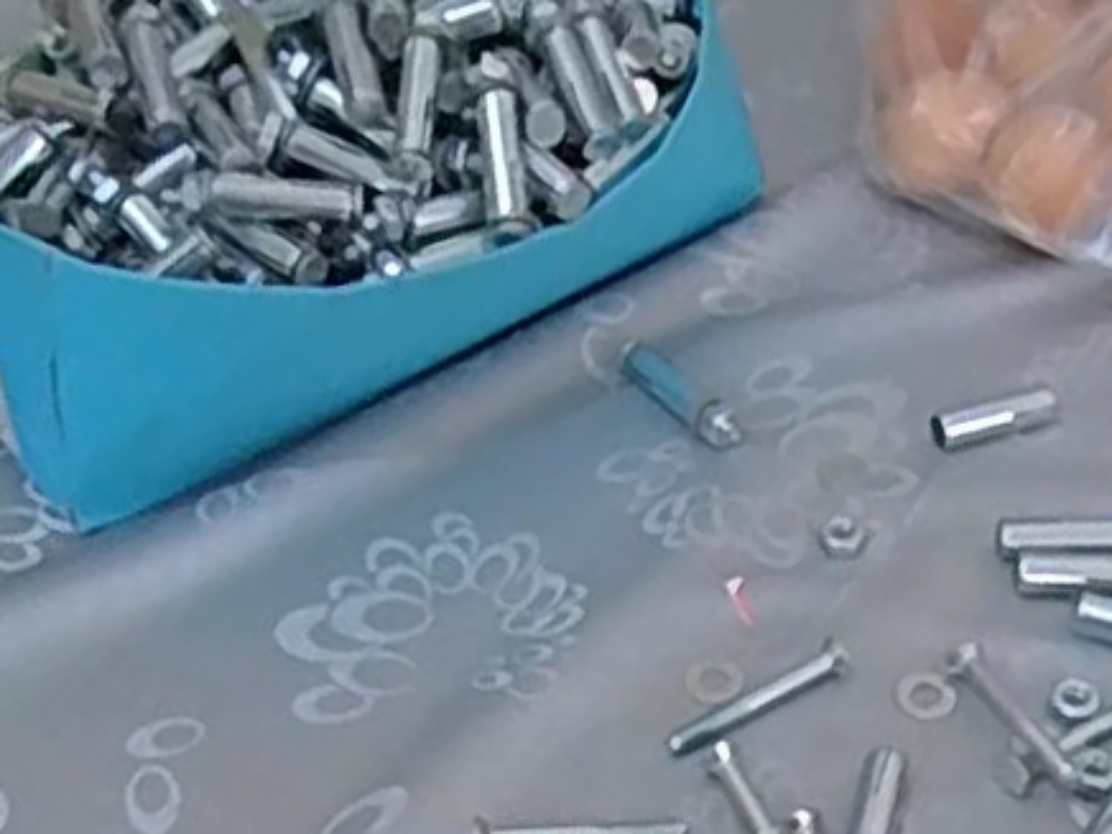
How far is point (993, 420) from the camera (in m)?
0.51
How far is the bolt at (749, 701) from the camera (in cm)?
44.9
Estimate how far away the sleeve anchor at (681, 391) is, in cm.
53.4
